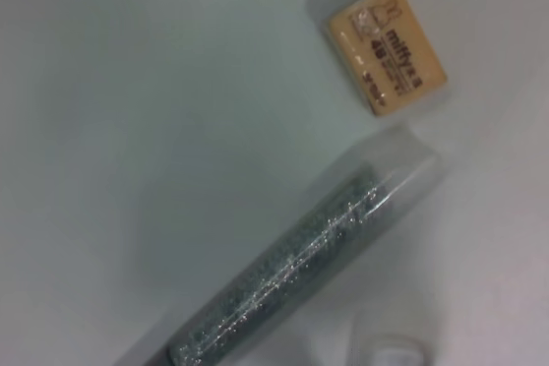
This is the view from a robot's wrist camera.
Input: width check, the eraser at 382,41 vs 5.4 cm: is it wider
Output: Nope.
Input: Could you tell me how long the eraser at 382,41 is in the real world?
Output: 3.1 cm.
